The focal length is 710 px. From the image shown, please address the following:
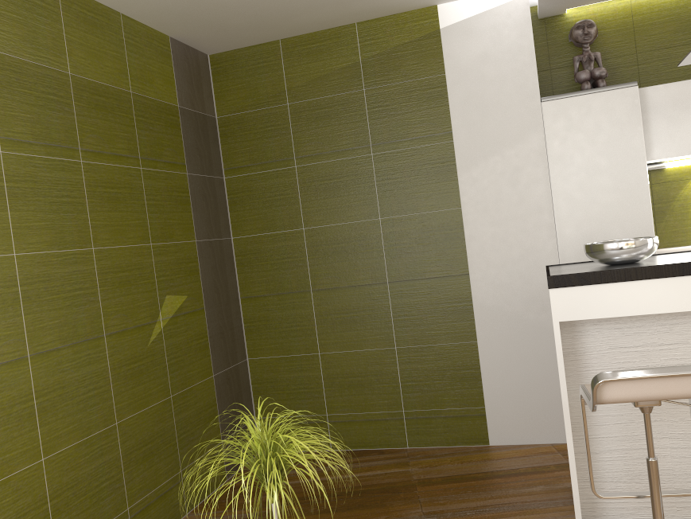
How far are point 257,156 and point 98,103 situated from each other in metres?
1.41

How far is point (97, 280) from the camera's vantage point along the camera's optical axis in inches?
130

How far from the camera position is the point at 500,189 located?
433 centimetres

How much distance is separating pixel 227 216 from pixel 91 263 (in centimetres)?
159

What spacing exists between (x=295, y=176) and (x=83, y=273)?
1.81m

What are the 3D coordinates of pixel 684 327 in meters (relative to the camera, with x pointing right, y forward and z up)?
(1.44, 3.05, -0.29)

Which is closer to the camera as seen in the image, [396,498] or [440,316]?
[396,498]

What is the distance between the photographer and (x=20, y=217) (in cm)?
285

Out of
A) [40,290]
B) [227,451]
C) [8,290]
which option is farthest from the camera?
[227,451]

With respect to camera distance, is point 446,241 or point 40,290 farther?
point 446,241

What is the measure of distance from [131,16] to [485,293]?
8.59 feet

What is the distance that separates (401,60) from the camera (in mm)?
4441

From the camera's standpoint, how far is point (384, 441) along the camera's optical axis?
462 cm

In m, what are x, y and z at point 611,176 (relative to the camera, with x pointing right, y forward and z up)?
(1.55, 4.17, 0.48)

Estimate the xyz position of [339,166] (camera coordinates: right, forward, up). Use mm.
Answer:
(-42, 4589, 602)

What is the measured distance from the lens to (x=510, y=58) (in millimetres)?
4272

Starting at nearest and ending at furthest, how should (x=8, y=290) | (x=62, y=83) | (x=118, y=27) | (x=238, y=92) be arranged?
(x=8, y=290)
(x=62, y=83)
(x=118, y=27)
(x=238, y=92)

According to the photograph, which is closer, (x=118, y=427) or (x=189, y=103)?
(x=118, y=427)

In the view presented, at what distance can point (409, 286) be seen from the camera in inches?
178

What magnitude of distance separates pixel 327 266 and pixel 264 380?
2.98 ft

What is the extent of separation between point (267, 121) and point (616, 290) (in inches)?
104

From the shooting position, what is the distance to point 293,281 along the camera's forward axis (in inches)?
186

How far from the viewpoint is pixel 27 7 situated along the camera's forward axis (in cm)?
304
